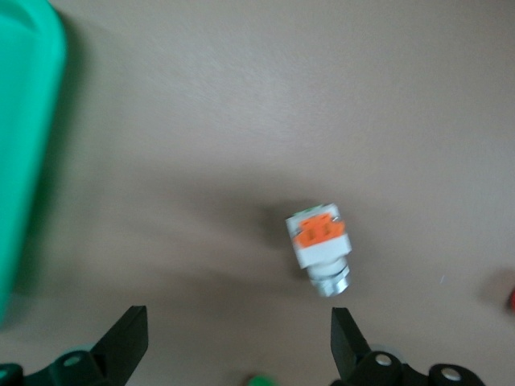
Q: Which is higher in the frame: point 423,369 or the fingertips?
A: The fingertips are higher in the frame.
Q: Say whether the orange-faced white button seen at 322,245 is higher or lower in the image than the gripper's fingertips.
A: The orange-faced white button seen at 322,245 is higher in the image.
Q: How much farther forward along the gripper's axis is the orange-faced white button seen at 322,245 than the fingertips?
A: For the fingertips to be even with the orange-faced white button seen at 322,245, the arm must advance 7.4 centimetres.
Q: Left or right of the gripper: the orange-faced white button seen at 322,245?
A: From the hand's current position, the orange-faced white button seen at 322,245 is to the right.
